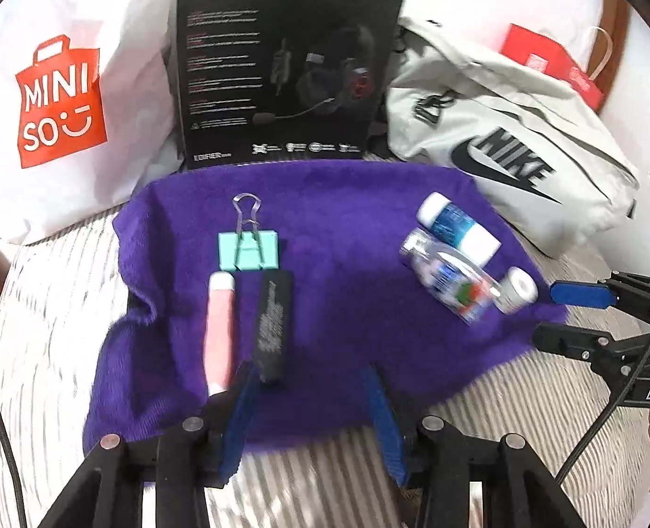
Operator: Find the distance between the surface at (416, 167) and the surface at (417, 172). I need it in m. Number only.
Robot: 0.005
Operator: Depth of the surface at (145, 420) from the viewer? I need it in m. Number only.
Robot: 0.101
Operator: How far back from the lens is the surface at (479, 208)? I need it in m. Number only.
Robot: 0.279
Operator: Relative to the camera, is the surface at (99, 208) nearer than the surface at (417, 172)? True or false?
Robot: true
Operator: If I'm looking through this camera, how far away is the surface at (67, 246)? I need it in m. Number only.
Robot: 0.197
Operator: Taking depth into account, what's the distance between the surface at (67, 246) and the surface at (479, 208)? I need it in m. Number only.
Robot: 0.426
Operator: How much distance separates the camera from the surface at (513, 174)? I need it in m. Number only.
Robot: 0.264
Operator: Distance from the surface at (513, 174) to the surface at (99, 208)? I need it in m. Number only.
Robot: 0.433
